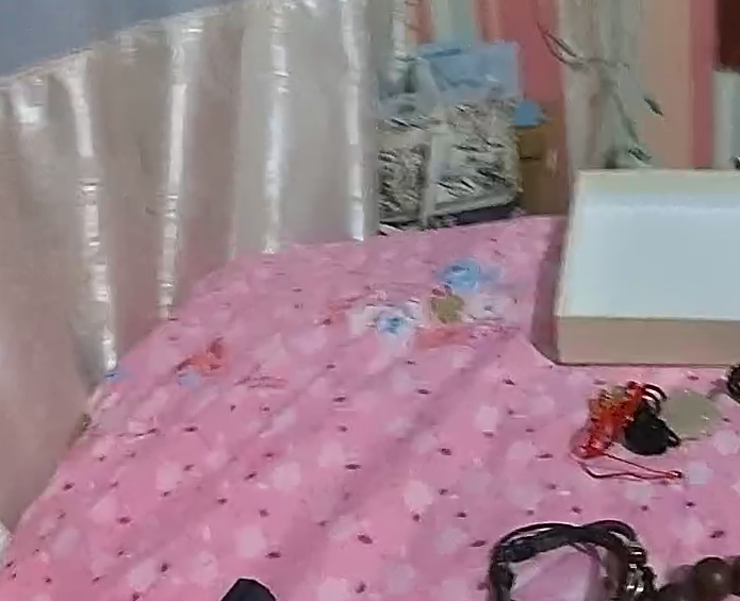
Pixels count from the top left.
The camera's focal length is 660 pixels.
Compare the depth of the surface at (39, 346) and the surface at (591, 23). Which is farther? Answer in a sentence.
Of the surface at (39, 346) and the surface at (591, 23), the one sitting further away is the surface at (591, 23).

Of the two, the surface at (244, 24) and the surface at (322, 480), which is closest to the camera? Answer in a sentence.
In the depth comparison of the surface at (244, 24) and the surface at (322, 480), the closer one is the surface at (322, 480).

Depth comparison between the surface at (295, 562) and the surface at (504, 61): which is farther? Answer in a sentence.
Of the surface at (295, 562) and the surface at (504, 61), the more distant from the viewpoint is the surface at (504, 61).

